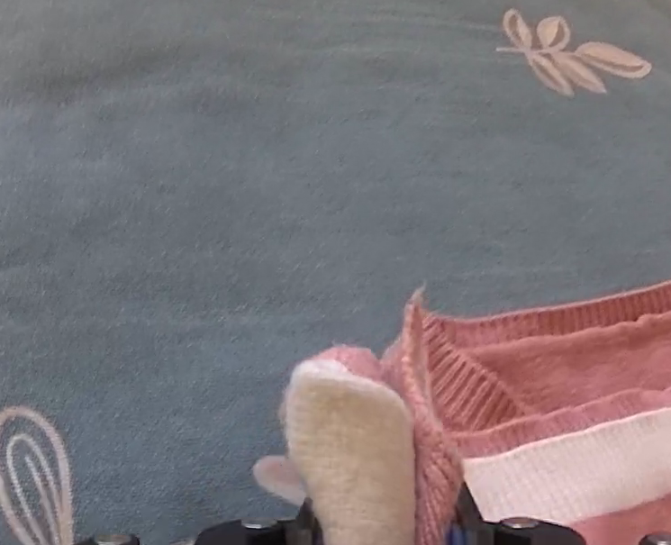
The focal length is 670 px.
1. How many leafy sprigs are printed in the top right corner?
There is one leafy sprig in the top right corner.
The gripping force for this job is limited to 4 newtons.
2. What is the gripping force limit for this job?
The gripping force limit is 4 newtons.
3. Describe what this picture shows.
A pink and white knitted garment is bunched up at the gripper, above a blue-grey fabric with pale printed designs.
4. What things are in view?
Pink and white knitted garment, blue-grey fabric, dark gripper parts
5. Would the big blue bedspread located at 131,177 be more than 27 in from the camera in this shot?
no
6. Find the distance between the point at 287,122 and the camera. A rough figure will do.
It's about 12 in away.
